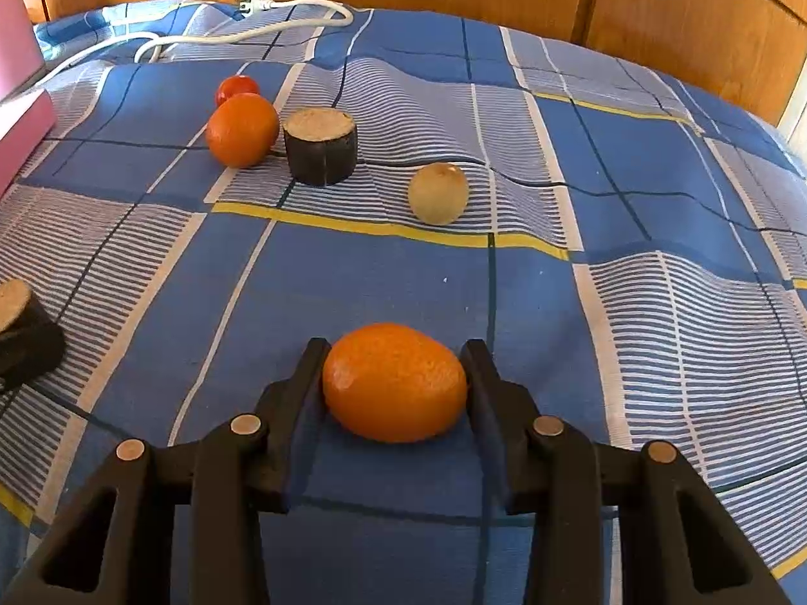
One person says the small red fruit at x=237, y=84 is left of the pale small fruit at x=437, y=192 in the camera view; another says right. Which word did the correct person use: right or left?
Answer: Left
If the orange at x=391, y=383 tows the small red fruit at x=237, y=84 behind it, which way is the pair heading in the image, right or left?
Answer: Right
